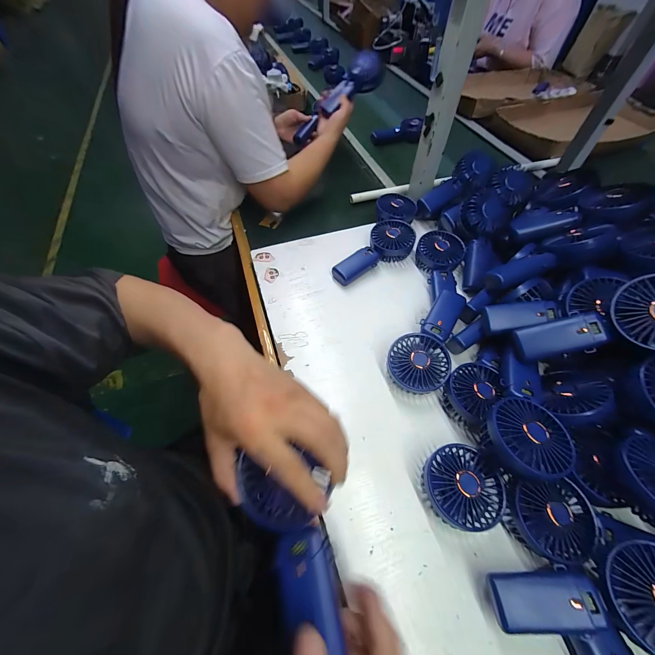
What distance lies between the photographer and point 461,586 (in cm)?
30.8

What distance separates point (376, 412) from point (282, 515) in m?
0.196

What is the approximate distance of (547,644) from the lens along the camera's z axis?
28.5 centimetres

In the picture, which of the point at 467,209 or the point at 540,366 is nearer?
the point at 540,366

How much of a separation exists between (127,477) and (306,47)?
2.181 m

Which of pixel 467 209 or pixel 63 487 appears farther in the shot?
pixel 467 209

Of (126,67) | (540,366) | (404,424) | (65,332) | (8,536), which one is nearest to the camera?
(8,536)

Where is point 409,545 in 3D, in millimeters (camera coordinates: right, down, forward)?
(93, 247, 327)

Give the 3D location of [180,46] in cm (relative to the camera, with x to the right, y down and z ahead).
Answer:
(-22.9, -44.0, 45.0)

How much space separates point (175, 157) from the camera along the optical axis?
1.906 feet

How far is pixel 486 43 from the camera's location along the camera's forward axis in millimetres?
1463

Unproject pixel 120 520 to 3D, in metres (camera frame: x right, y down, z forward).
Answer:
(-0.178, 0.166, 0.247)

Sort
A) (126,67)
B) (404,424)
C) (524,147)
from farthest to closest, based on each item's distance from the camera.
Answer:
(524,147) > (126,67) > (404,424)

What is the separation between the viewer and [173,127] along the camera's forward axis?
0.542 m

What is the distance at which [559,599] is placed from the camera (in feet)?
0.878

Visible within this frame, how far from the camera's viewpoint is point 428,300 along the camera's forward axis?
0.529m

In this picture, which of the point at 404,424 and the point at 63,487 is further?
the point at 404,424

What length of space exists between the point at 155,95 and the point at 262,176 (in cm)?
21.8

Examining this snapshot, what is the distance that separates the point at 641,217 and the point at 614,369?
268 millimetres

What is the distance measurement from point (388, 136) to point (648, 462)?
105.2 centimetres

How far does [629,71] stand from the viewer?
2.070ft

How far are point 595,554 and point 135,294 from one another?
0.575m

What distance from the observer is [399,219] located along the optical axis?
23.17 inches
